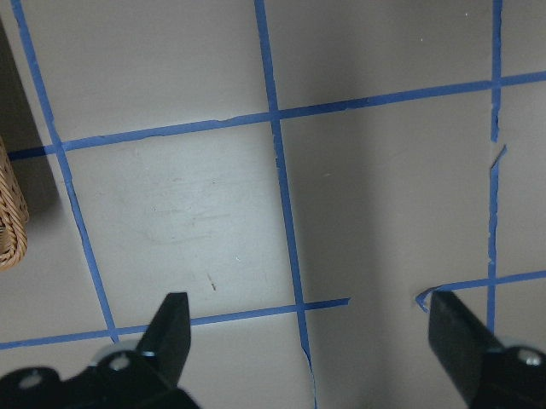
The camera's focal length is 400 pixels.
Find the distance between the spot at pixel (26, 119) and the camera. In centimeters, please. about 41.9 cm
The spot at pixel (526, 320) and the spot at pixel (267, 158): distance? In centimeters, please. about 39.3 cm
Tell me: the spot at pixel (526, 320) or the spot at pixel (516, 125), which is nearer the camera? the spot at pixel (516, 125)
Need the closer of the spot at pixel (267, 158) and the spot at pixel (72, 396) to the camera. the spot at pixel (72, 396)
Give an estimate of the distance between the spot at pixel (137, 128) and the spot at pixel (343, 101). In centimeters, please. about 22.0 cm
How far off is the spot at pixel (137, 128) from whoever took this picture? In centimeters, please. about 42.5 cm
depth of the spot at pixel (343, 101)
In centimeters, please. about 42.1 cm
